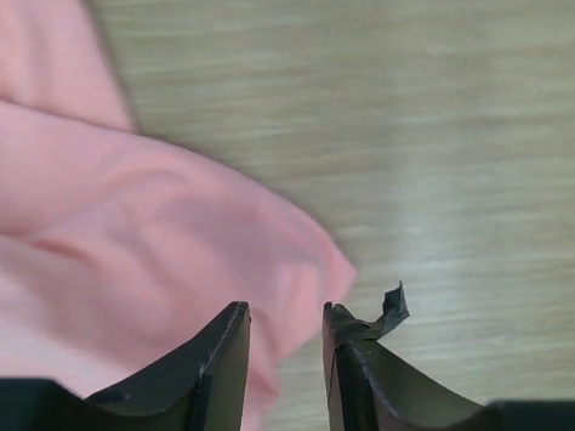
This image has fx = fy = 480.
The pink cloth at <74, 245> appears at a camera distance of 25 cm.
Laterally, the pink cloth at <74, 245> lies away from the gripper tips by 11 cm left.
